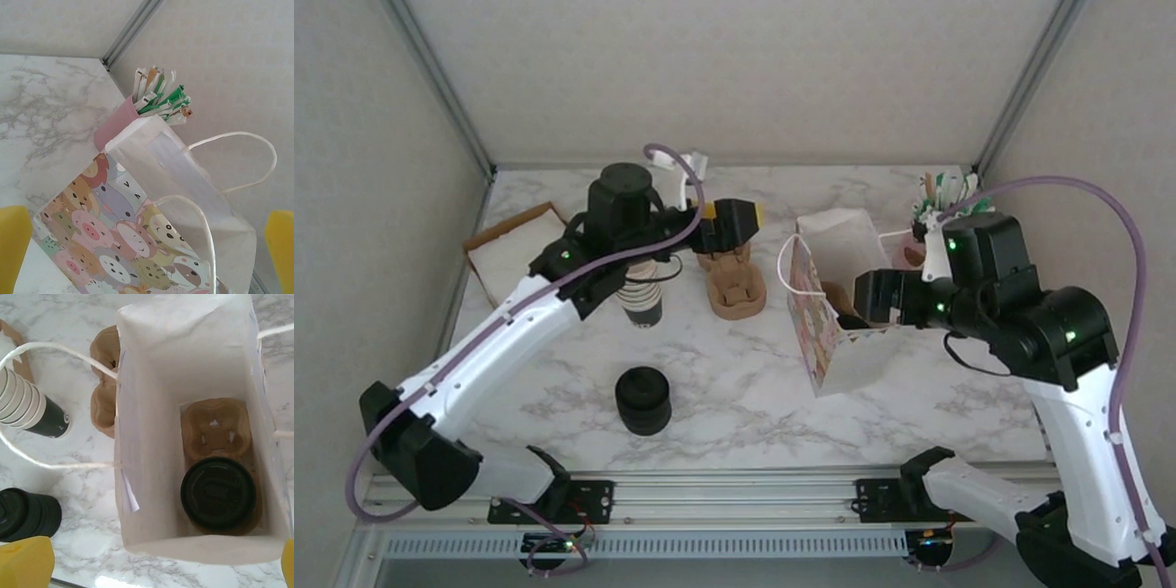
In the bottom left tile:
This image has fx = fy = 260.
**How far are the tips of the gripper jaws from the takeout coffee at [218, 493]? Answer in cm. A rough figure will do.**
Approximately 21 cm

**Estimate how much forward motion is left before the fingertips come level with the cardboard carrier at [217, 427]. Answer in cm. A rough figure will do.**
Approximately 36 cm

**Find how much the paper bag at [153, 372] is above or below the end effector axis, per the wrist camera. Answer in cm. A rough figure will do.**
3 cm up

